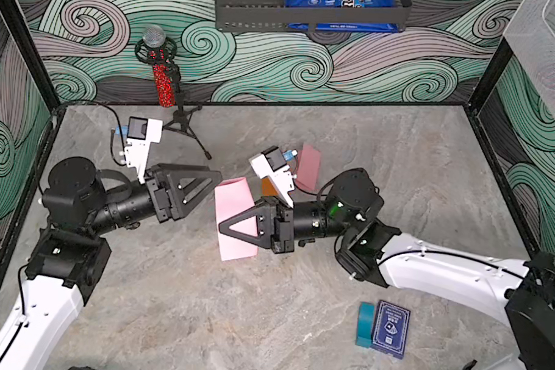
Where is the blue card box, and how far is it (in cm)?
(393, 321), 83.9 cm
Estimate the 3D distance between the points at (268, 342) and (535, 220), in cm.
68.6
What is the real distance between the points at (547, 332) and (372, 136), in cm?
76.7
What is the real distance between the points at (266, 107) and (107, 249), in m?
0.74
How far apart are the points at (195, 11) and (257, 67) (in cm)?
22.6
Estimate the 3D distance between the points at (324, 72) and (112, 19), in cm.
56.6
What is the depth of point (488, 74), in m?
1.18
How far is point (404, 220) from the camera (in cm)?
100.5
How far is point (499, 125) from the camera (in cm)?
117.2
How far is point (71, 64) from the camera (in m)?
1.18
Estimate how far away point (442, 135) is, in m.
1.17
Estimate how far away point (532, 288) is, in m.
0.48
